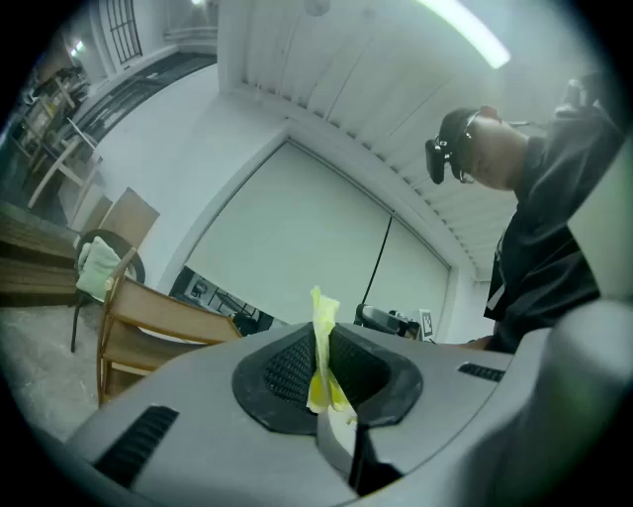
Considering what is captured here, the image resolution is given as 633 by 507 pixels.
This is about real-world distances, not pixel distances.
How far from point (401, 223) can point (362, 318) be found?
2133mm

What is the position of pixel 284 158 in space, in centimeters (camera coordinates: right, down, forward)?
(-40.3, -107.2, 154.8)

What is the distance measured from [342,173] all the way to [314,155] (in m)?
0.424

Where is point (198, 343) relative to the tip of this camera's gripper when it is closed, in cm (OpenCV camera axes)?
(-55.1, 36.0, 38.9)

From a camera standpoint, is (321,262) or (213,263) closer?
(213,263)

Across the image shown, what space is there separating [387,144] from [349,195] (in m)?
0.782

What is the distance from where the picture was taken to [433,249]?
2167mm

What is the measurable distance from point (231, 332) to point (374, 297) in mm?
1449

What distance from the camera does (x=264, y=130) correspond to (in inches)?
51.60

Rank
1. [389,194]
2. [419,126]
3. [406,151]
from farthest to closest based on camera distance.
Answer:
[389,194]
[406,151]
[419,126]

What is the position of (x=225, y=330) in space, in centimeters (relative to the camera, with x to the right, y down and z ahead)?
(-52.0, 43.7, 69.1)

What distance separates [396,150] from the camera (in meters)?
1.463

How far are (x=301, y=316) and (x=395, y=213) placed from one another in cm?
179.9

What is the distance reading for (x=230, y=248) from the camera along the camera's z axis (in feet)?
3.995

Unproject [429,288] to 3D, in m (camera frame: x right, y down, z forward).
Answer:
(1.741, 0.589, 2.007)

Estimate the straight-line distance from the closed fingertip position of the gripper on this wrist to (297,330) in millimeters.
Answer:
29

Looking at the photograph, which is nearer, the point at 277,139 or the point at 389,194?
the point at 277,139

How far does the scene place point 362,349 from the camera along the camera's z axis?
0.230 feet

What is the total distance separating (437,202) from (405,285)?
4.235 ft

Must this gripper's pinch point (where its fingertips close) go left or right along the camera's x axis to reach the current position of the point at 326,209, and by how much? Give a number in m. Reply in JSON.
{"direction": "right", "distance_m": 0.077}

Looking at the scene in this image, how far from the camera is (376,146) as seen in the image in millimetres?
1541

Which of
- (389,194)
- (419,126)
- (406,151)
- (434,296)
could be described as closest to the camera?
(419,126)

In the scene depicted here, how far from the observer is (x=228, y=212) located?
1258mm

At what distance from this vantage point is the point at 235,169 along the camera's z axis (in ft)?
3.737

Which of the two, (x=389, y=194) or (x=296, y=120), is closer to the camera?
(x=296, y=120)

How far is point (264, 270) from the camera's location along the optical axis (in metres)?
1.285

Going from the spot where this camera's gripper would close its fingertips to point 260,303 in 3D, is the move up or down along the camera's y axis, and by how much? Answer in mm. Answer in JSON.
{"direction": "down", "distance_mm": 406}
